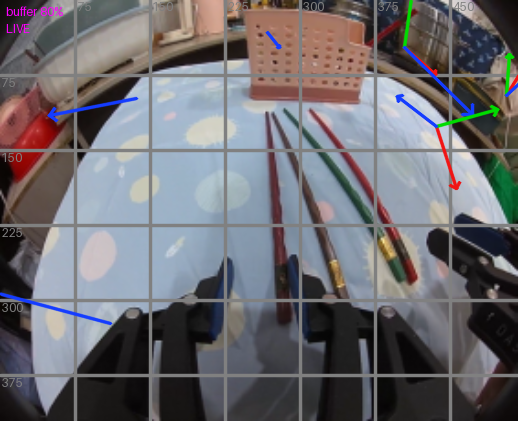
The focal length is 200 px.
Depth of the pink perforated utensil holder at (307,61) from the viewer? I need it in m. around 0.213 meters
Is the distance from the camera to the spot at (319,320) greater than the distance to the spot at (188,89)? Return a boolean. false
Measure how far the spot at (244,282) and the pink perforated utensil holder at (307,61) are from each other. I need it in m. around 0.278 meters
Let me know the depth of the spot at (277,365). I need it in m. around 0.093 meters
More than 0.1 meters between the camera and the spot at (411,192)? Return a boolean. true
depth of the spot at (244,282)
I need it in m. around 0.125 meters
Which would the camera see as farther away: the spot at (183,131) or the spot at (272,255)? the spot at (183,131)
